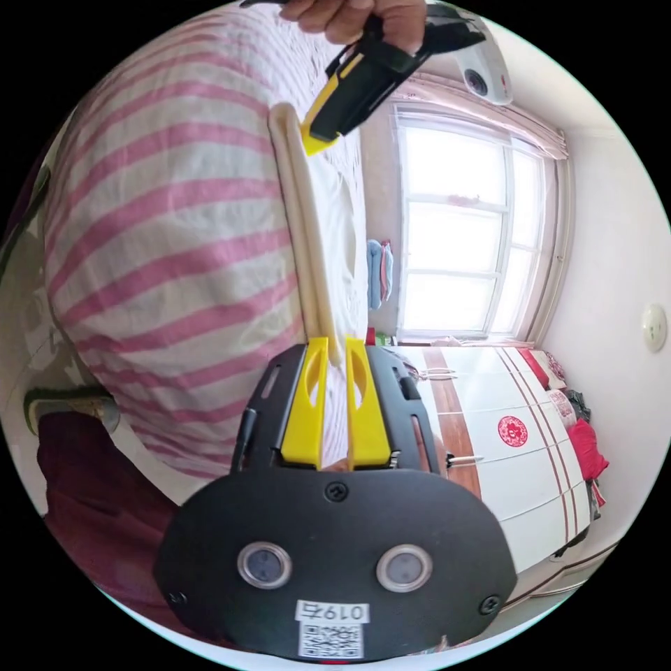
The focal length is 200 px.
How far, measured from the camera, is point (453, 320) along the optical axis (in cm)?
279.6

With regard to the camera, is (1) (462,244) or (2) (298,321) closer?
(2) (298,321)

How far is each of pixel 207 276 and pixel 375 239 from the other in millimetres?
2361

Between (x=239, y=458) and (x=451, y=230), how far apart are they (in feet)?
9.636

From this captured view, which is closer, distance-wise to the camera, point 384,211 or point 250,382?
point 250,382

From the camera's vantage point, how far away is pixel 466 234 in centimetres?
208.3

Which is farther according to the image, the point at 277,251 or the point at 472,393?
the point at 472,393

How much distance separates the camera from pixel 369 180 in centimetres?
173.3

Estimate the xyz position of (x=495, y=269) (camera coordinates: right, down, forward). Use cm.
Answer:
(234.1, -104.8, 226.6)

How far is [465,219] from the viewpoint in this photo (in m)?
1.973

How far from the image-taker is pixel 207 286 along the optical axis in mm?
105

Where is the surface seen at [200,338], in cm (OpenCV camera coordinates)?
(-9.6, -0.1, 11.7)

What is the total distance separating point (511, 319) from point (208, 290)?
4044 millimetres

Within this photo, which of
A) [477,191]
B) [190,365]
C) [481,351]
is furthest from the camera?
[481,351]

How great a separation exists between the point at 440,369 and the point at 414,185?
7.378 ft

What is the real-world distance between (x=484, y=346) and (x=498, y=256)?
4.461 feet

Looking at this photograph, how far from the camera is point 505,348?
238.9 centimetres

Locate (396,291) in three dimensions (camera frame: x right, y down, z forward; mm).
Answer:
(770, -642, 2478)

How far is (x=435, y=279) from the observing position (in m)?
2.485

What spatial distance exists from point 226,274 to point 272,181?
0.090 meters

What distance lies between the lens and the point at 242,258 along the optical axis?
0.376ft

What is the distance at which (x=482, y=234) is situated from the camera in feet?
6.685

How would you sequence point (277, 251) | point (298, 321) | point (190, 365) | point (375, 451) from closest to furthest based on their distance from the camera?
point (375, 451) < point (190, 365) < point (277, 251) < point (298, 321)
